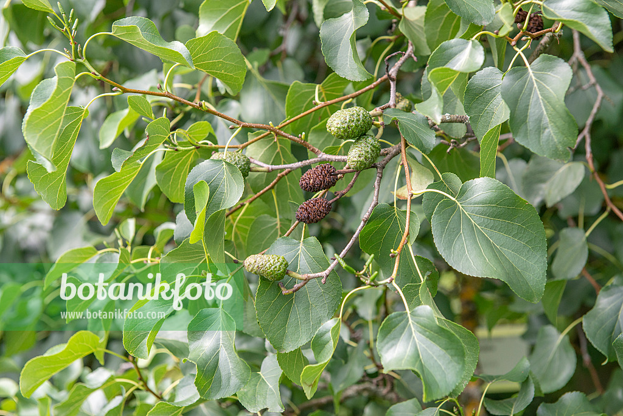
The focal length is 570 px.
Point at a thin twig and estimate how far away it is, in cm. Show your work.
Pixel: (214, 112)
Opposite edges: (98, 75), (320, 150)
Size in pixels = √((320 - 98)² + (150 - 75)²) = 234 px
Real size ≈ 13.3 cm
Distance from the camera = focal length · real size / size in pixels = 570 · 13.3 / 234 = 32.4 cm
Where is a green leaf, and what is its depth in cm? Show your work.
Pixel: (493, 236)
Opposite edges: (444, 199), (544, 280)
Size in pixels = √((544 - 444)² + (280 - 199)²) = 129 px
Real size ≈ 6.7 cm
Distance from the camera = focal length · real size / size in pixels = 570 · 6.7 / 129 = 29.6 cm
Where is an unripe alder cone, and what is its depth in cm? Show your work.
Pixel: (349, 123)
Opposite edges: (327, 128), (371, 118)
Size in pixels = √((371 - 327)² + (128 - 118)²) = 45 px
Real size ≈ 2.5 cm
Distance from the camera = focal length · real size / size in pixels = 570 · 2.5 / 45 = 31.7 cm
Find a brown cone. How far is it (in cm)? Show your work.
Pixel: (318, 178)
Opposite edges: (299, 184), (334, 172)
Size in pixels = √((334 - 299)² + (184 - 172)²) = 37 px
Real size ≈ 2.1 cm
Distance from the camera = focal length · real size / size in pixels = 570 · 2.1 / 37 = 32.4 cm
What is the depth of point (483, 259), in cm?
29.1
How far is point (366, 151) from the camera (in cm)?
30.4
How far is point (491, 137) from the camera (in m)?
0.299
